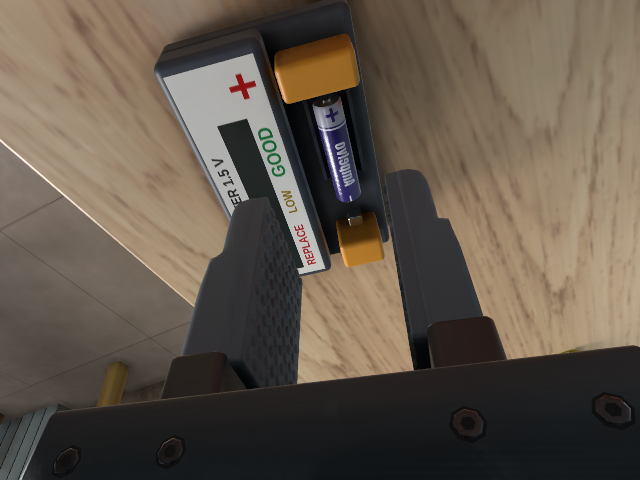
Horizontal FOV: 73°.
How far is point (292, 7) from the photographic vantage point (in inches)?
5.83

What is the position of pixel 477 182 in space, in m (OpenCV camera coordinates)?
(0.074, -0.027, 0.205)

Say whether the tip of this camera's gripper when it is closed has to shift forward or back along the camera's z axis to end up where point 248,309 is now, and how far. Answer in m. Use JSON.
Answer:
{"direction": "back", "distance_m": 0.039}

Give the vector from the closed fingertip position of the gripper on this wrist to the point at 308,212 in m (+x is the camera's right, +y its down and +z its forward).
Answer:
(-0.010, -0.010, 0.050)

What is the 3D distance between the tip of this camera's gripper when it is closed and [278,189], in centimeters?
4.9

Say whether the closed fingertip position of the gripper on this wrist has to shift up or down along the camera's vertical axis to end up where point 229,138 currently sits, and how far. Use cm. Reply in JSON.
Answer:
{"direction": "up", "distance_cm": 3.4}

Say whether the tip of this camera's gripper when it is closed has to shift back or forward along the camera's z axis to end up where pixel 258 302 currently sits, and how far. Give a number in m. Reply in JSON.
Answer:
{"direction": "back", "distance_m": 0.032}

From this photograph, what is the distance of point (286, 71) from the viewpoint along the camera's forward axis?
0.137 meters

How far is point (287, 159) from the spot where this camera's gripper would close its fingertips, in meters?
0.046

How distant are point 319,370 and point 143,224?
0.164m

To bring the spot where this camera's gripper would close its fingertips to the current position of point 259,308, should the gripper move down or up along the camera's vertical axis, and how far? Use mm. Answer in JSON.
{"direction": "down", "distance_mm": 17}

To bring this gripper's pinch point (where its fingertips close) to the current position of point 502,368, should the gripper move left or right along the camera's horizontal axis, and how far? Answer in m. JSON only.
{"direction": "right", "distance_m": 0.021}

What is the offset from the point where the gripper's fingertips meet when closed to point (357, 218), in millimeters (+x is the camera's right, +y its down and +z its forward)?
(11, -8, 57)

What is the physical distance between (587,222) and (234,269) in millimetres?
206

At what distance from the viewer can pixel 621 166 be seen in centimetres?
20.5

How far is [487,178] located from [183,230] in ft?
0.481

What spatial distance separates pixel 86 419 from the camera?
73mm

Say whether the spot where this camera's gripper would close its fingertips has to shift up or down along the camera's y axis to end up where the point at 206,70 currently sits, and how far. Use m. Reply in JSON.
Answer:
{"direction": "up", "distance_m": 0.052}

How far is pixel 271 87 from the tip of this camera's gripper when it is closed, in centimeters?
5.5

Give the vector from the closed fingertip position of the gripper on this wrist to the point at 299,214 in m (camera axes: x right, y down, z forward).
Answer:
(-0.014, -0.009, 0.050)
